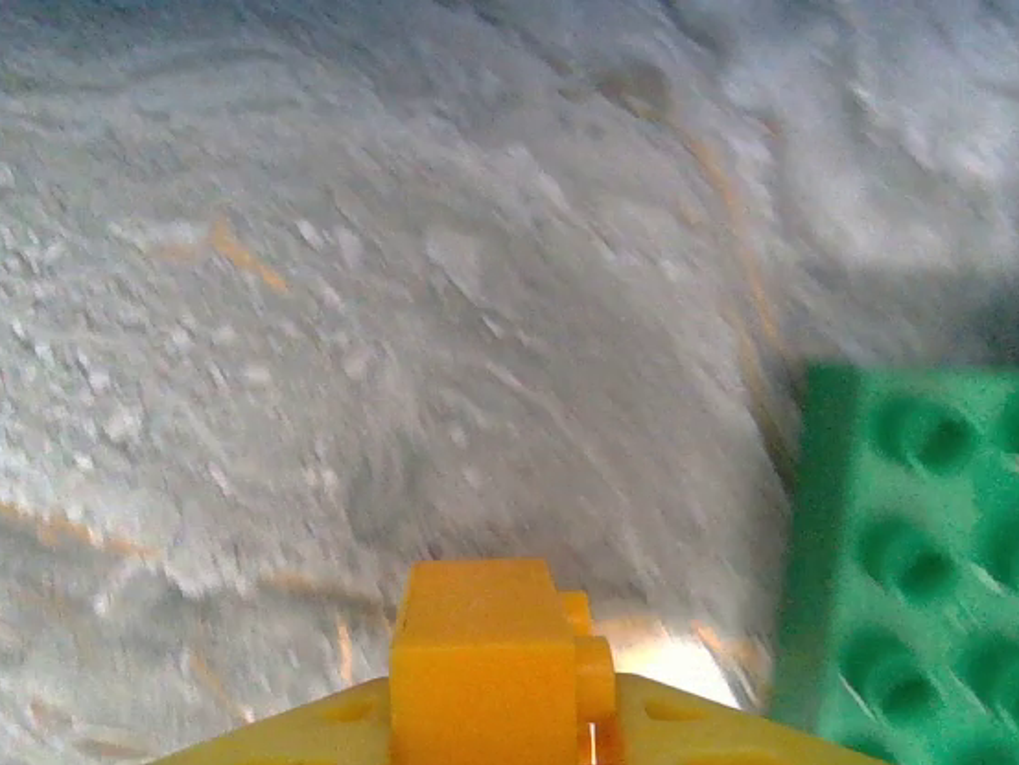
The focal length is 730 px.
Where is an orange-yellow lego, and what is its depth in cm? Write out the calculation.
Position in the image: (481, 646)
Edges: (391, 721), (618, 721)
Size in the image = 618 − 391 = 227 px
Real size ≈ 2.4 cm
Distance from the camera = focal length × real size ÷ size in the image = 730 × 2.4 ÷ 227 = 7.7 cm
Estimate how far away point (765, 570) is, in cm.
11.1
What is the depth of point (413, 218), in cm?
10.4
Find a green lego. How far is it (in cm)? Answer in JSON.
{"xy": [929, 590], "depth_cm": 9.1}
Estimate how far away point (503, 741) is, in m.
0.07
